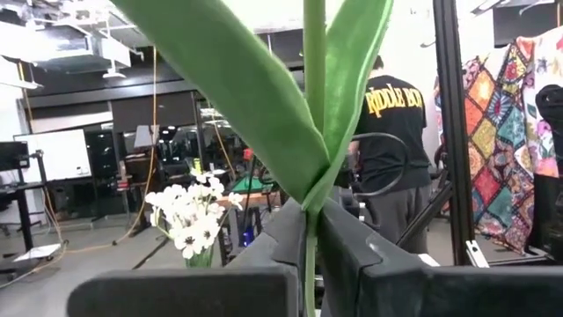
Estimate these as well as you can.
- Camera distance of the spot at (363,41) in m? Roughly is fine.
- Depth: 0.1 m.
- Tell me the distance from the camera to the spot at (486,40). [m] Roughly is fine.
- The depth is 3.4 m.
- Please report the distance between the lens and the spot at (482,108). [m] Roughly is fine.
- Its depth is about 2.7 m.
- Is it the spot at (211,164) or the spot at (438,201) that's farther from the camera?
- The spot at (211,164) lies farther out.
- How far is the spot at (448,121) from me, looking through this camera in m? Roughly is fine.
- Depth: 0.6 m.
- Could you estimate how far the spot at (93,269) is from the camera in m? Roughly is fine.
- Its depth is about 3.1 m.
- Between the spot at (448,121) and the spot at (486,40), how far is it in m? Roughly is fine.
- Best guess: 3.7 m.
